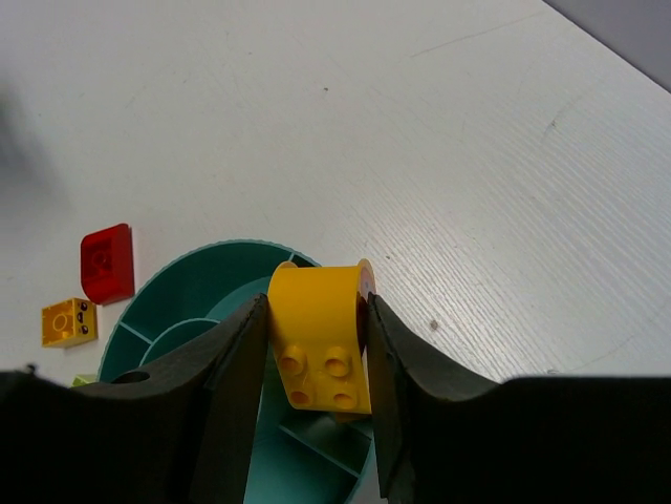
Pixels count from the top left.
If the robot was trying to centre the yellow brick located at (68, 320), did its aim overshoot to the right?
yes
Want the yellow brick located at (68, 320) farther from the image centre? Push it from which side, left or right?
right
